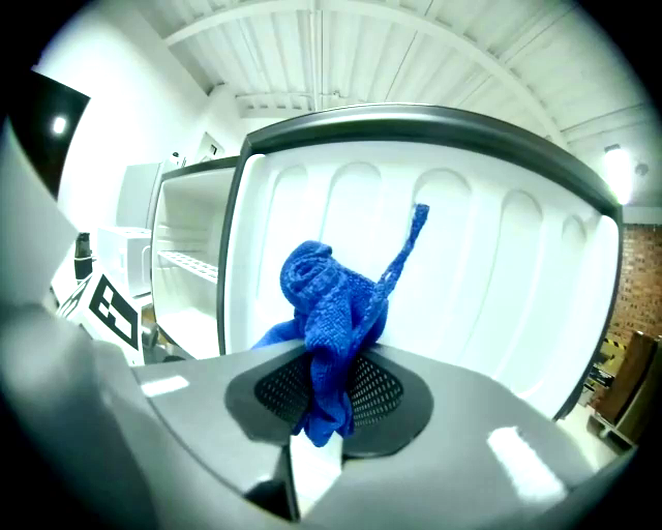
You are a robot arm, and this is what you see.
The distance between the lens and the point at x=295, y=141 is 11.6 cm.
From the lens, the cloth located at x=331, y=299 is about 8.5 cm away.
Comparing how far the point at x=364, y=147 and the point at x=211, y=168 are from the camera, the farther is the point at x=211, y=168.
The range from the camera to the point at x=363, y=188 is 10.5 cm.
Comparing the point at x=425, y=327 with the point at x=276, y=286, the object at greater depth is the point at x=276, y=286.
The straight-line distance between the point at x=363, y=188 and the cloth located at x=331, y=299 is 7.9 cm.
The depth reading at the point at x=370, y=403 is 7.0 cm.
